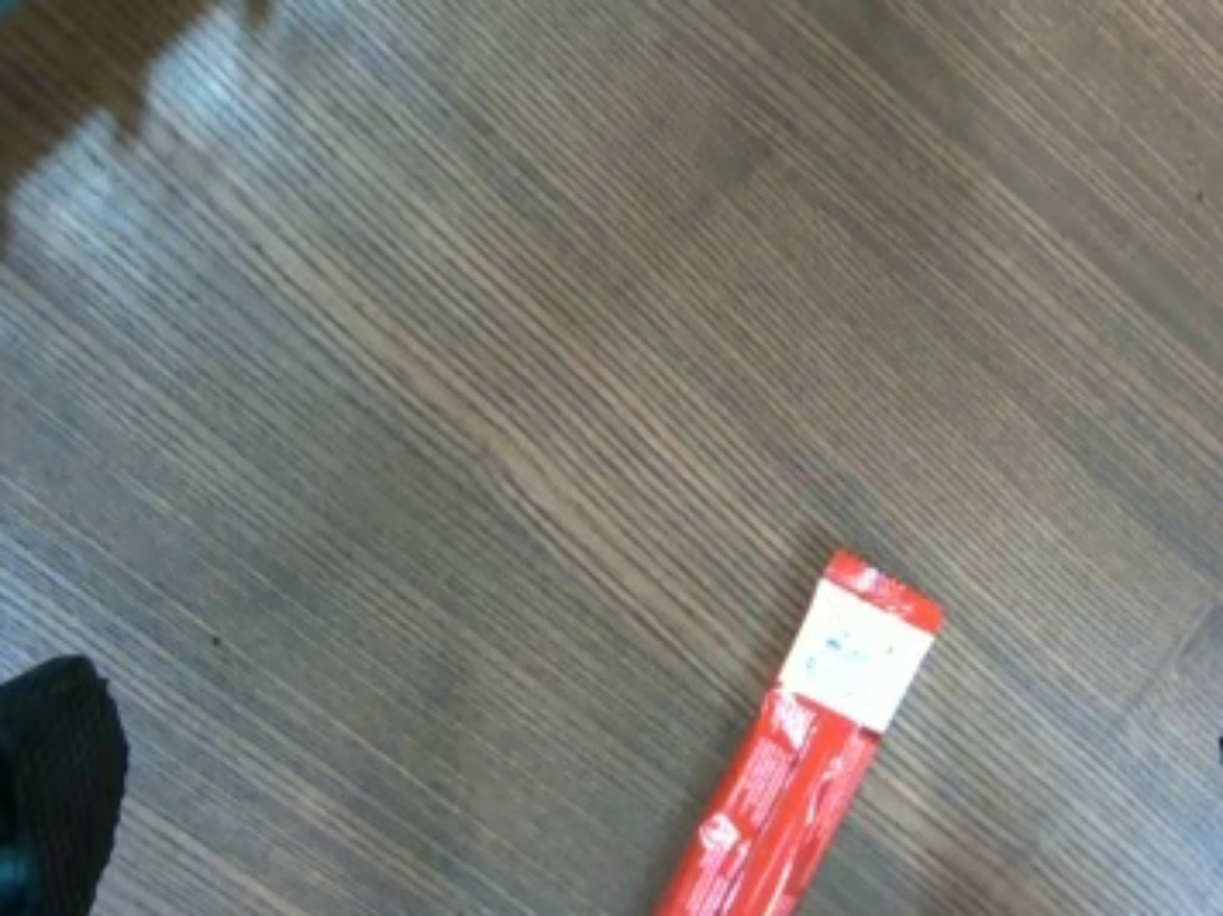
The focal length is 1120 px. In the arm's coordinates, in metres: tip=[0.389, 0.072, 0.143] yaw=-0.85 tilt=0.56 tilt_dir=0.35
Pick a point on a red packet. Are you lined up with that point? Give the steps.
Red packet: at (866, 635)
Where the gripper would land: (518, 517)
Offset right in the image ≈ 0.080 m
Offset up in the image ≈ -0.028 m
Image right, in the arm's axes = (cos(yaw), sin(yaw)) = (cos(-0.85), sin(-0.85)) = (0.660, -0.751)
Image up, in the arm's axes = (-sin(yaw), cos(yaw)) = (0.751, 0.660)
Move = offset right × image right + offset up × image up = 0.080 × (0.660, -0.751) + (-0.028) × (0.751, 0.660) = (0.032, -0.079) m
New position = tip + move = (0.389, 0.072) + (0.032, -0.079) = (0.421, -0.007) m
Distance to move = √(0.032² + (-0.079)²) = 0.085 m
Lined up (within 0.02 m)? 0.085 ≥ 0.02, so no
